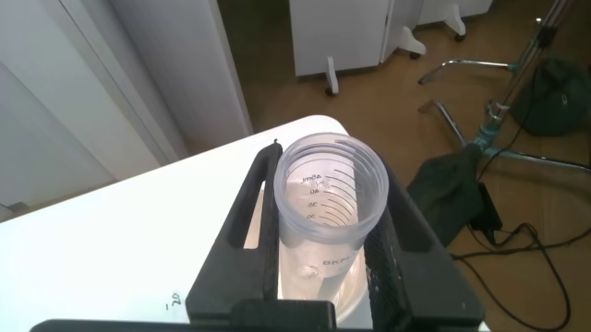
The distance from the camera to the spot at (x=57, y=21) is 547 millimeters.
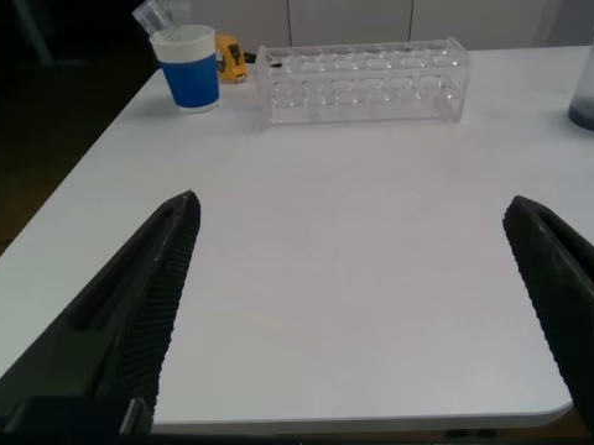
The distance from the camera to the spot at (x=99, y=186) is 409 millimeters.
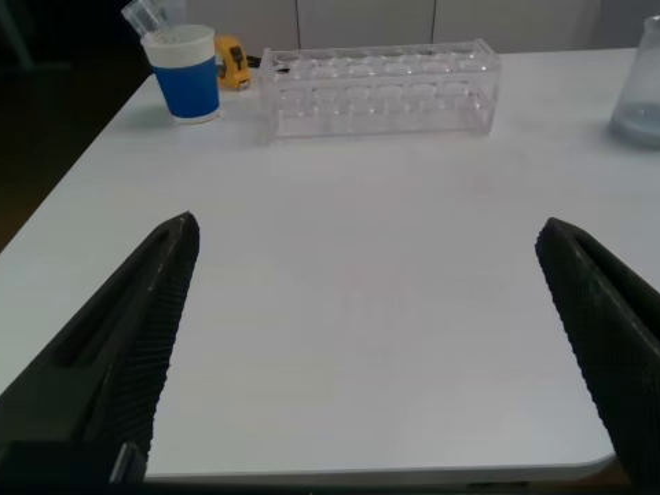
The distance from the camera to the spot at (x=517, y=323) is 275 millimeters.
